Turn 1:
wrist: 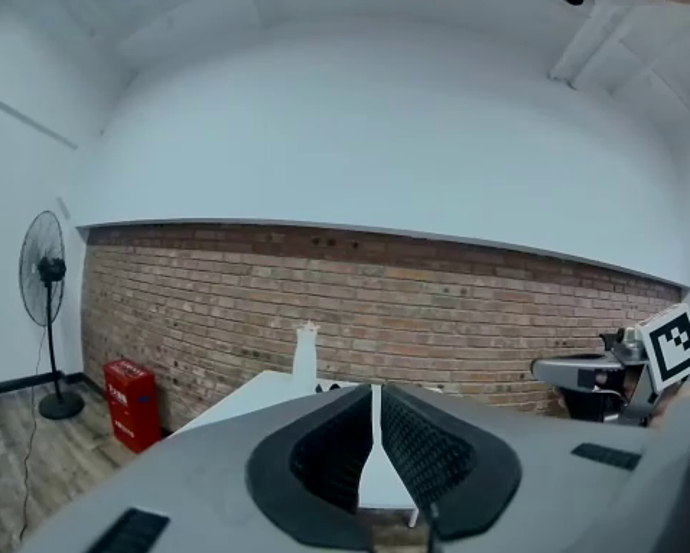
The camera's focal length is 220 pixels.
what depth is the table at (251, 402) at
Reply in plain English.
655 mm, roughly.

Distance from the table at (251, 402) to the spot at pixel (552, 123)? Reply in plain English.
2022 mm

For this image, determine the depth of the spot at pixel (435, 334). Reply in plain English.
Around 933 mm.

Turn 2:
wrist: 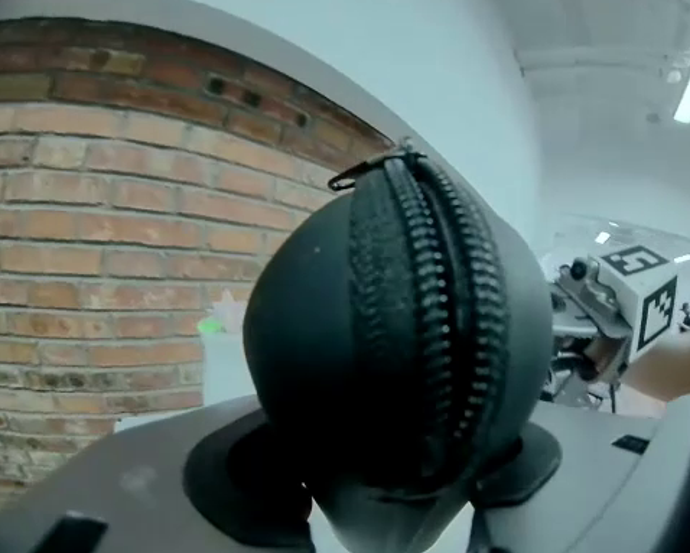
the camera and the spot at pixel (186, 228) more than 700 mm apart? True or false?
false

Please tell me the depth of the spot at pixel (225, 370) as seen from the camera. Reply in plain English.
Maybe 262 mm.

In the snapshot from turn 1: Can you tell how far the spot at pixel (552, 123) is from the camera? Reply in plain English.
788 mm from the camera.

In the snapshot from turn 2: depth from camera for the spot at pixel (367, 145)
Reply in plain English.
About 561 mm from the camera.

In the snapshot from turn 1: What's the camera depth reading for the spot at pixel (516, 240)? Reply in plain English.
Its depth is about 783 mm.

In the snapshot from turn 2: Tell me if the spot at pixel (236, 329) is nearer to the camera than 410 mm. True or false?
true

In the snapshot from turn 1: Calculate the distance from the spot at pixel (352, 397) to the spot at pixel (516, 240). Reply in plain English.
Estimated: 1037 mm.

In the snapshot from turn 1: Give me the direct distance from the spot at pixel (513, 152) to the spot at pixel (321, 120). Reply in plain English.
Around 972 mm, point to point.

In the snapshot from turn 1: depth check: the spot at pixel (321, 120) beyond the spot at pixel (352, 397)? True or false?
true

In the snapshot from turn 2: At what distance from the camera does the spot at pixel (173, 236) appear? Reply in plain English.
Its depth is about 353 mm.

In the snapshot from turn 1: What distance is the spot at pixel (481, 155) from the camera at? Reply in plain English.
Roughly 835 mm.

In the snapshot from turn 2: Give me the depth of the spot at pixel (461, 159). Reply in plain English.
That's 626 mm.

